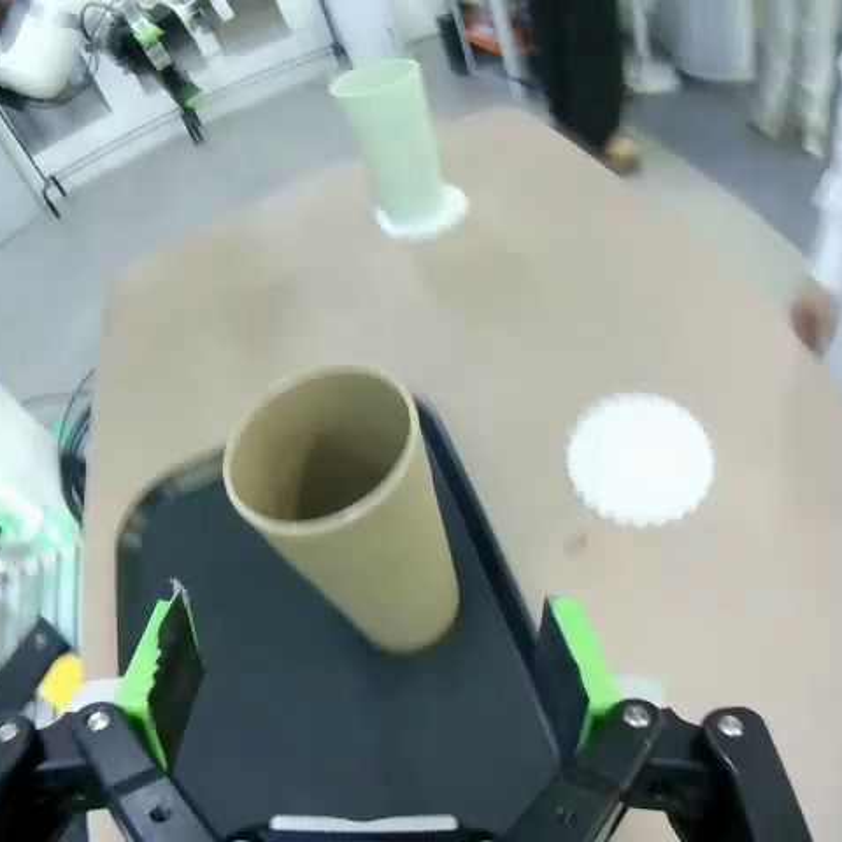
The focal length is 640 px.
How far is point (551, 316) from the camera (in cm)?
49.0
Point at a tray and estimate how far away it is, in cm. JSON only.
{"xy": [311, 723], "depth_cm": 34.2}
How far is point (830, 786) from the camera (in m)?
0.227
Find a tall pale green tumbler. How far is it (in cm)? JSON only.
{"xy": [381, 95], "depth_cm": 51.0}
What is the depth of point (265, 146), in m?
2.967
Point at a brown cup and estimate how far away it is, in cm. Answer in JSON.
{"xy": [327, 465], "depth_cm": 33.0}
